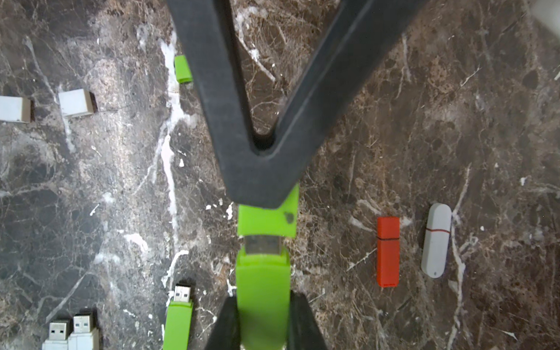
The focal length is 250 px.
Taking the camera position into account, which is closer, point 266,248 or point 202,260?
point 266,248

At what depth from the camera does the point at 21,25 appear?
0.163m

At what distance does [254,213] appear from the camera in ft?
0.249

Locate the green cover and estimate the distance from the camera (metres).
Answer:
[268, 217], 0.077 metres

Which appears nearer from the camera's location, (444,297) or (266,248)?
(266,248)

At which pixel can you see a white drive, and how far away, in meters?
(436, 240), 0.221 meters

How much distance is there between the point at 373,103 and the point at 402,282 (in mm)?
149

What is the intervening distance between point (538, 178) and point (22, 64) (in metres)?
0.443

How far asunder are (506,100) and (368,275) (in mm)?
194

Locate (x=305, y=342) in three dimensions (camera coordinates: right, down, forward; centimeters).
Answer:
(0.7, 4.4, 7.1)

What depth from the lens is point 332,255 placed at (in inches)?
8.46

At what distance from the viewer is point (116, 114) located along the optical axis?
17.8 centimetres

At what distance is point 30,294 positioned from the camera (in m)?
0.176

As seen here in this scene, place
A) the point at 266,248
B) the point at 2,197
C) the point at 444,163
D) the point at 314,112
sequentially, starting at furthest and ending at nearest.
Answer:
the point at 444,163 > the point at 2,197 > the point at 266,248 > the point at 314,112

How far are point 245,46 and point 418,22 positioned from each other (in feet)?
0.491

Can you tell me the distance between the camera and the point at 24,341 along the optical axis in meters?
0.178

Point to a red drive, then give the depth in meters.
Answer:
(388,251), 0.214 meters

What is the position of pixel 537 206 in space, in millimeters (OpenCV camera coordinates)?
(241, 27, 246)

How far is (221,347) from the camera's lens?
68 mm

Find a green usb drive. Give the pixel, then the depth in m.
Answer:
[263,292], 0.085 m

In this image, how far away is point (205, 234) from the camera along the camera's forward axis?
0.639 feet
